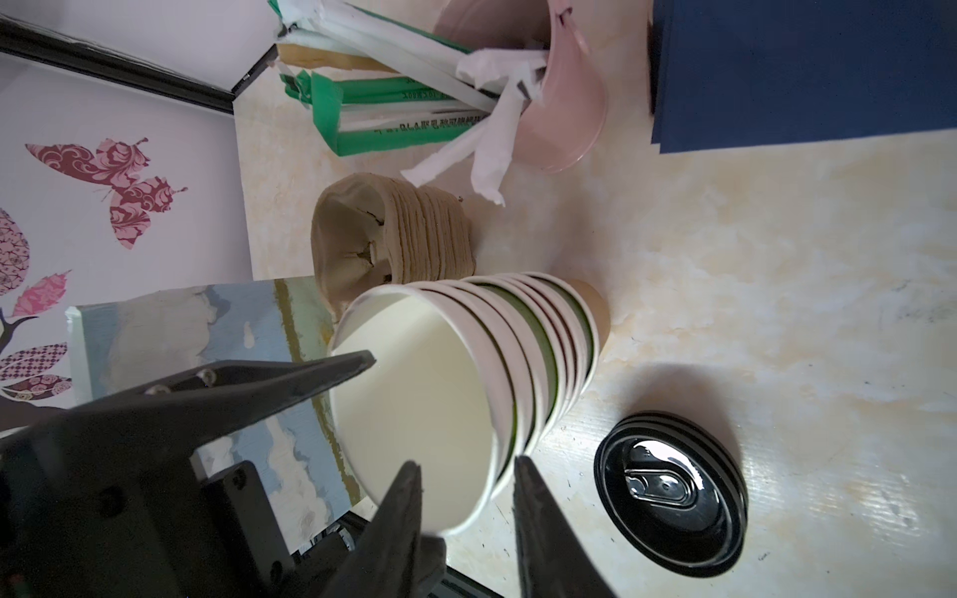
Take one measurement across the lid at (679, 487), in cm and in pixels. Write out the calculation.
Real size ≈ 9.3 cm
Edges: (632, 544), (718, 443)
Apparent size = sqrt((718 - 632)^2 + (544 - 443)^2) = 133 px
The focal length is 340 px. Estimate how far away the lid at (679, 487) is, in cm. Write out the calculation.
Distance = focal length * real size / apparent size = 340 * 9.3 / 133 = 23.8 cm
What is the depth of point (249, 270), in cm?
74.0
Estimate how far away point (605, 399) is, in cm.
29.1
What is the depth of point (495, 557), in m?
0.38
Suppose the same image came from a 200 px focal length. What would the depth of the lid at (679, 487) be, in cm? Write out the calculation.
Distance = focal length * real size / apparent size = 200 * 9.3 / 133 = 14.0 cm
